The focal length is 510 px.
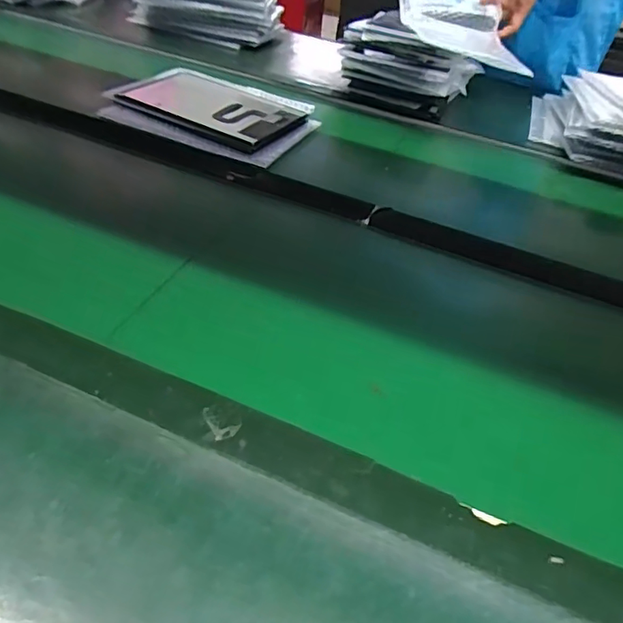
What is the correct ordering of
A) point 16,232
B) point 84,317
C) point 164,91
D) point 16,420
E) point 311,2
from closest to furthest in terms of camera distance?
point 16,420 < point 16,232 < point 84,317 < point 164,91 < point 311,2

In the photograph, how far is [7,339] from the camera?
16.17 inches

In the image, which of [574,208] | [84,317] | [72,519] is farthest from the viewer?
[574,208]

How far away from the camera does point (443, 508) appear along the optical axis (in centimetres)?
33.9

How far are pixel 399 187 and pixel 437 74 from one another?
203 mm

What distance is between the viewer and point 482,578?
308 millimetres

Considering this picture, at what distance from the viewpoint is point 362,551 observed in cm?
31.6

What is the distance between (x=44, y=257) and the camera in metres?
0.50

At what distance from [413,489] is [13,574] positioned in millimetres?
249

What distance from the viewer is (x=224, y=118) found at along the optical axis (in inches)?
28.23

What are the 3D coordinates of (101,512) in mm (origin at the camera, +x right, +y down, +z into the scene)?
(-132, 127, 318)

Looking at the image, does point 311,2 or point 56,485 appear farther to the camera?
point 311,2

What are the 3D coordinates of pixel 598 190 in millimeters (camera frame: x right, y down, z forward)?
(456, -193, 806)

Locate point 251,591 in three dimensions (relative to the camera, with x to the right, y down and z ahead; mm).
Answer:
(-35, 163, 295)

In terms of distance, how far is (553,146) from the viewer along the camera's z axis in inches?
31.00

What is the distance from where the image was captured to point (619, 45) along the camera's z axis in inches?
91.79

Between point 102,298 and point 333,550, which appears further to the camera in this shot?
point 102,298

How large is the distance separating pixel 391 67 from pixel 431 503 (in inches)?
26.84

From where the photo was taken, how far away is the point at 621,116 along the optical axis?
0.71 meters

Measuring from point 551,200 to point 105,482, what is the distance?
0.81 metres

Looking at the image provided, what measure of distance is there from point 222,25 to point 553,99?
0.64 m

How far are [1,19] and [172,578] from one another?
3.720ft

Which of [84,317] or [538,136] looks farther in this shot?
[538,136]
